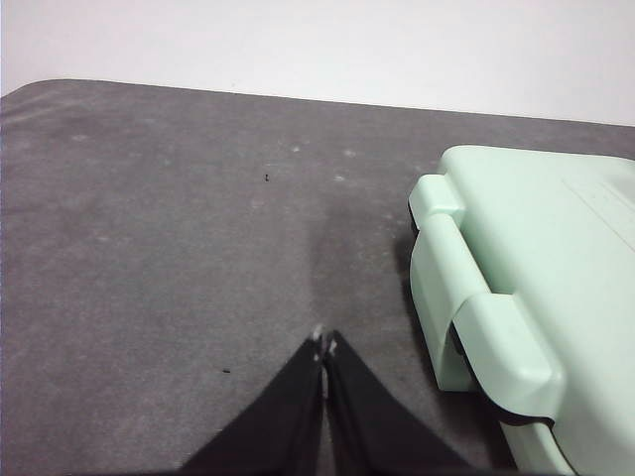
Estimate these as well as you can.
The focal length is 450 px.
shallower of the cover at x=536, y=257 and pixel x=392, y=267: The cover at x=536, y=257
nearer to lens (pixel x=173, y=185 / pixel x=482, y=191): Pixel x=482, y=191
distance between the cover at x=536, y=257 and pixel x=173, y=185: 32.1 cm
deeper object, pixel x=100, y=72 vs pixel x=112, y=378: Pixel x=100, y=72
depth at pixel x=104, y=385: 23.4 cm
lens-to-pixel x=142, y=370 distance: 24.4 cm
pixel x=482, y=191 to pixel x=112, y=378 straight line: 23.5 cm
